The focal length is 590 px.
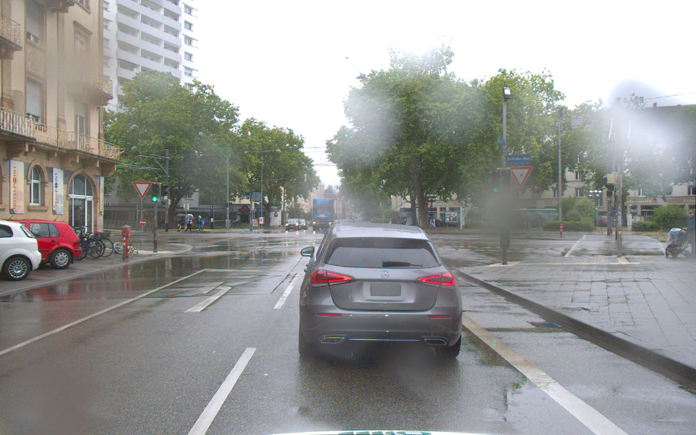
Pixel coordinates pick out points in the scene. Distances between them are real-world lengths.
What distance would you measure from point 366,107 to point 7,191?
41.0 metres

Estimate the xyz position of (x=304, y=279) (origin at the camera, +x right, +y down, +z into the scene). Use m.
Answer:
(-0.48, 0.61, 5.74)

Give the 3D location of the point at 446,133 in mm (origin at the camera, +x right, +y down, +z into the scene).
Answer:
(9357, -7682, 58846)

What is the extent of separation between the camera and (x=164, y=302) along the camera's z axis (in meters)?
11.0

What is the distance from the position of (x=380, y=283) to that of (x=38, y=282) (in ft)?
41.1

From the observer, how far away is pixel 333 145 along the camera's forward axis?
64.6 metres

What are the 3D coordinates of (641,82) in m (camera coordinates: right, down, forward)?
(3.28, -1.44, 6.68)

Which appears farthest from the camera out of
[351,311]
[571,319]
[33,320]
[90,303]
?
[33,320]

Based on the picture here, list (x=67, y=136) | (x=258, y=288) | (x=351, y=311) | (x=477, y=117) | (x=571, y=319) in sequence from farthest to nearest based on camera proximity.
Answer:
(x=477, y=117) > (x=67, y=136) > (x=258, y=288) > (x=571, y=319) > (x=351, y=311)

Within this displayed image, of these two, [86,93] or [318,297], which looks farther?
[86,93]

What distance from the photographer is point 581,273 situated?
47.2 ft

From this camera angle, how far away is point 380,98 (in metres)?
62.3

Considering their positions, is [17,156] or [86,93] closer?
[17,156]

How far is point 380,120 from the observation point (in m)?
61.0

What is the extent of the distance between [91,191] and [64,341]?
29.6m

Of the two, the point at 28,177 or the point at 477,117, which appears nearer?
the point at 28,177

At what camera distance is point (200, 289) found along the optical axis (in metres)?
12.9

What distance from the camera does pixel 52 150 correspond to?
28.1 meters

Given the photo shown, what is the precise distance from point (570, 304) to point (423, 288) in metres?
5.19

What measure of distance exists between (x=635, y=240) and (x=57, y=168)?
29.3 m

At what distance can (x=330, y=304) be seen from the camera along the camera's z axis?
5788 mm

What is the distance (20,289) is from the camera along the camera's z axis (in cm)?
1362

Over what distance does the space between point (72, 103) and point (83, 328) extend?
1049 inches
